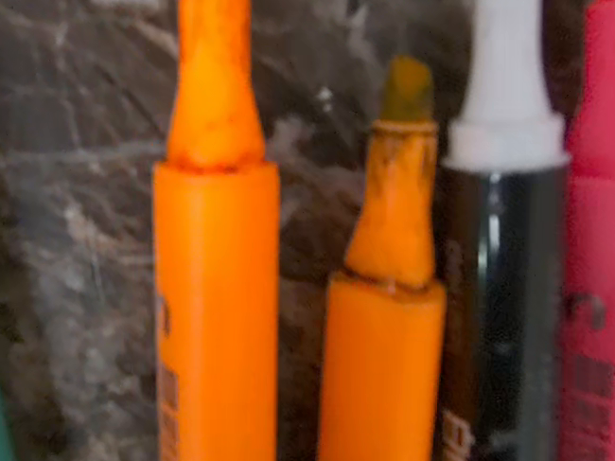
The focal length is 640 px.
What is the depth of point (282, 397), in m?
0.10
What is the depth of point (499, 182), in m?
0.07
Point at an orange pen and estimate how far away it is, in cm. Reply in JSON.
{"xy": [212, 179], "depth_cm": 6.8}
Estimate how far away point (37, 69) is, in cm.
8.2
